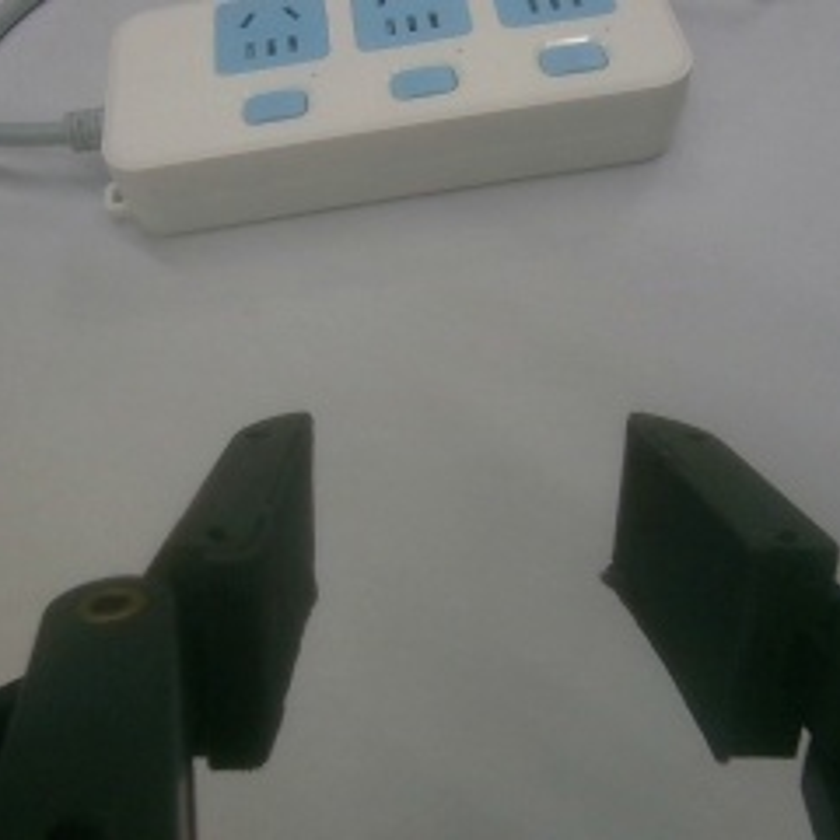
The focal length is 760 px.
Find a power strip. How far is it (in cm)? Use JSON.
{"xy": [295, 106], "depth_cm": 21.4}
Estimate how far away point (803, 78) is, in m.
0.242
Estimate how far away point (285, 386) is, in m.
0.208
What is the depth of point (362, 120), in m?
0.210
